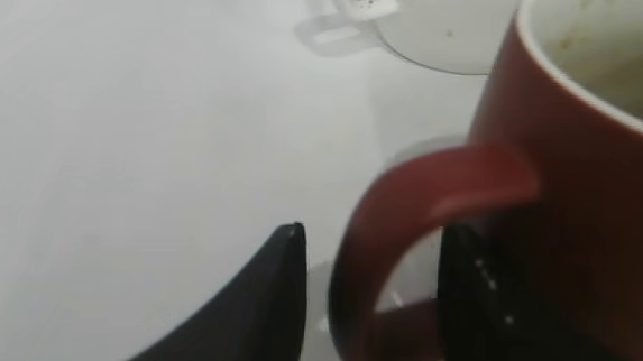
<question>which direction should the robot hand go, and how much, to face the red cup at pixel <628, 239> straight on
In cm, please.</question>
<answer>right 4.0 cm and up 2.7 cm</answer>
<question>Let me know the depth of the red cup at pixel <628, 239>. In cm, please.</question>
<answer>around 8.8 cm</answer>
